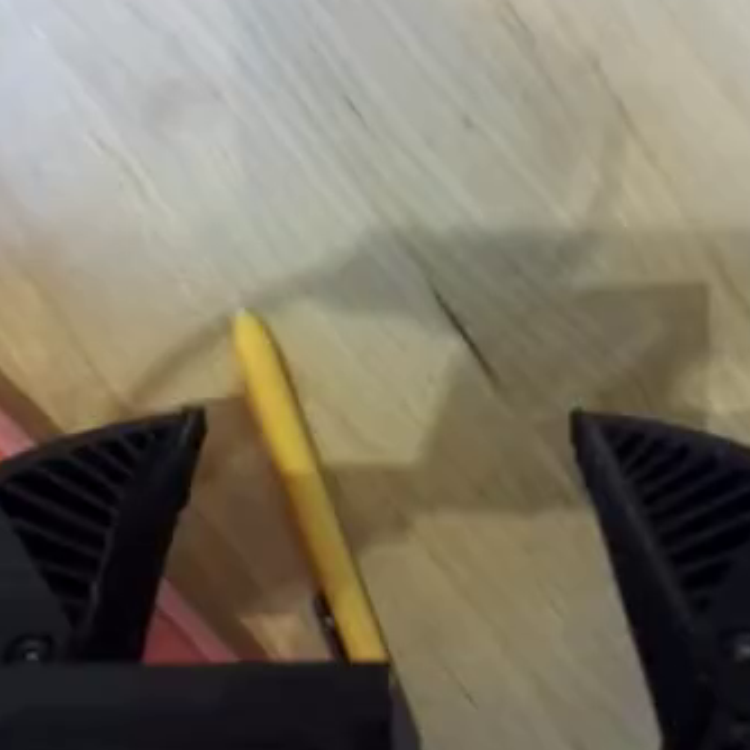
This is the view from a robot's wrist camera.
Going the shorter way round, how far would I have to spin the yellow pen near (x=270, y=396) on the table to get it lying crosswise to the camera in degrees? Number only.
70
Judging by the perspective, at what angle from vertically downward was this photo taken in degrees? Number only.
8
